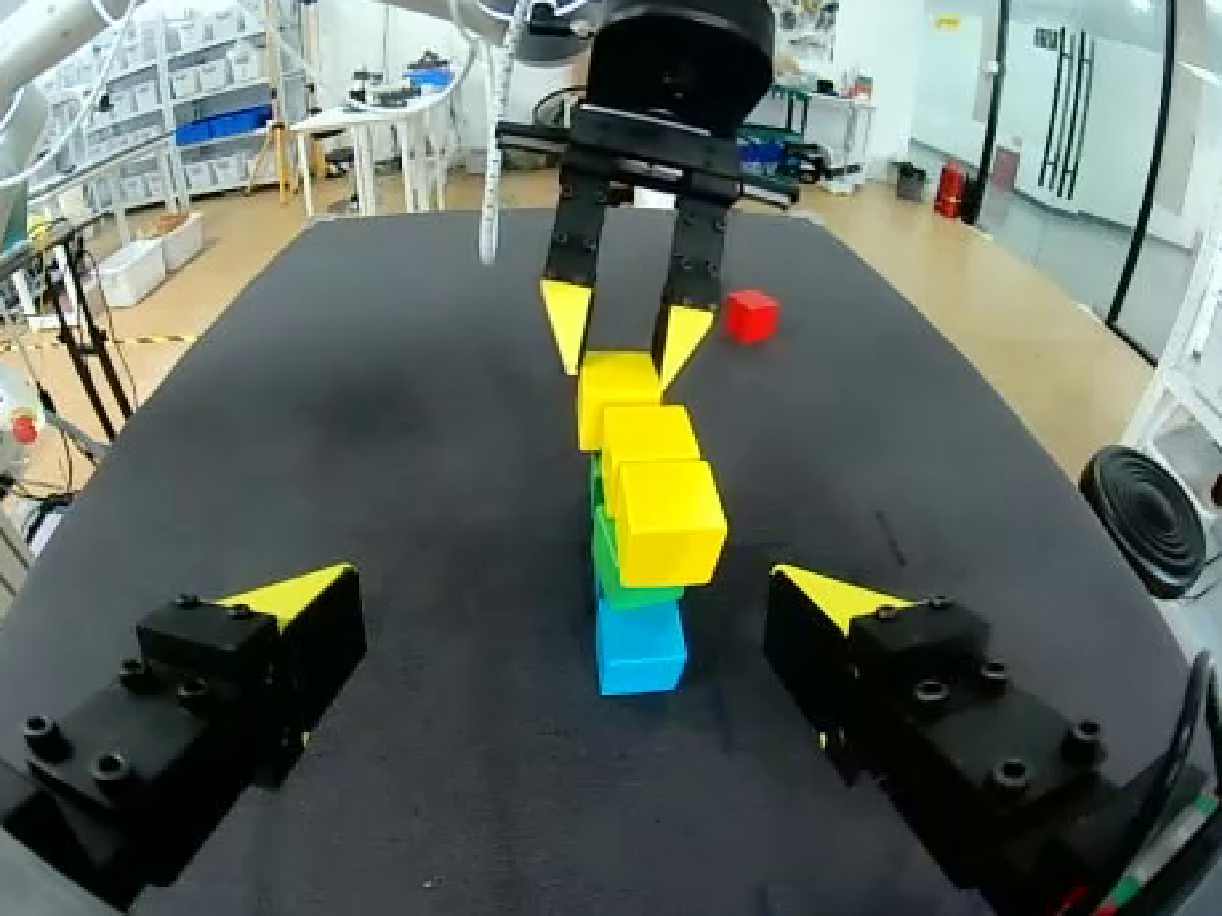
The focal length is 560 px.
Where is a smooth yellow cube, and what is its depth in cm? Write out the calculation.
Position in the image: (640, 435)
Edges: (600, 463), (697, 451)
Size in the image = √((697 − 600)² + (463 − 451)²) = 98 px
Physical size ≈ 3.4 cm
Depth = focal length × physical size / size in the image = 560 × 3.4 / 98 = 19.4 cm
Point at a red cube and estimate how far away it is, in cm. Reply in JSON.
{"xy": [754, 315], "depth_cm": 41.6}
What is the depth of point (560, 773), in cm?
16.7
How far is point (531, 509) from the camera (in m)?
0.28
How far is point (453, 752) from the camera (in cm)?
17.2
